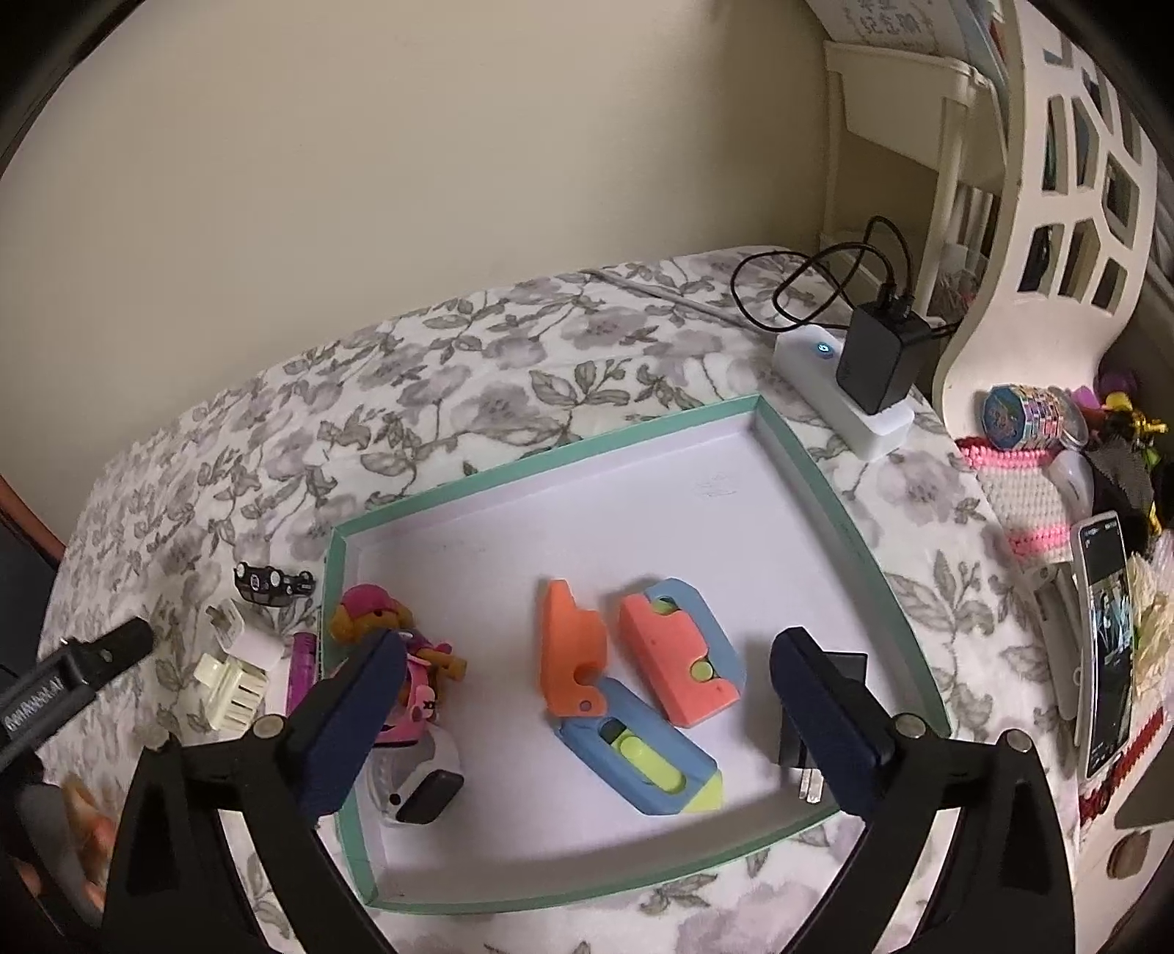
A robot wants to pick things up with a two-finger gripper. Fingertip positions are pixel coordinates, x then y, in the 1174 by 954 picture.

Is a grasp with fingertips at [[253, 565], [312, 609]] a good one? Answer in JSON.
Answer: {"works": true}

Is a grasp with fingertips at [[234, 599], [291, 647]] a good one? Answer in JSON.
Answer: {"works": false, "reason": "slips"}

